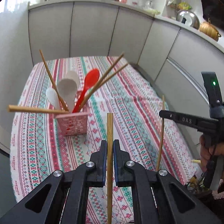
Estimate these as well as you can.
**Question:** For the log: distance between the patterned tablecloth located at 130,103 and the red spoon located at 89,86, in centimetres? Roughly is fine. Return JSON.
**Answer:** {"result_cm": 23}

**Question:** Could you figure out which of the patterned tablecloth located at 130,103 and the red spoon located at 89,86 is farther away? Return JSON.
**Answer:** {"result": "patterned tablecloth"}

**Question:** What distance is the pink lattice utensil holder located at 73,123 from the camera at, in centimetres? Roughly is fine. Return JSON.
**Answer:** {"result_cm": 23}

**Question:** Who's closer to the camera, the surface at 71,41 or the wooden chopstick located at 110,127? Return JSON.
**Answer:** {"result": "wooden chopstick located at 110,127"}

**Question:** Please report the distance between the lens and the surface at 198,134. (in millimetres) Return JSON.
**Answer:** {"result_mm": 597}

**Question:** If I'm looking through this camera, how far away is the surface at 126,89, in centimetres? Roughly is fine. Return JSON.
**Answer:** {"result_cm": 46}

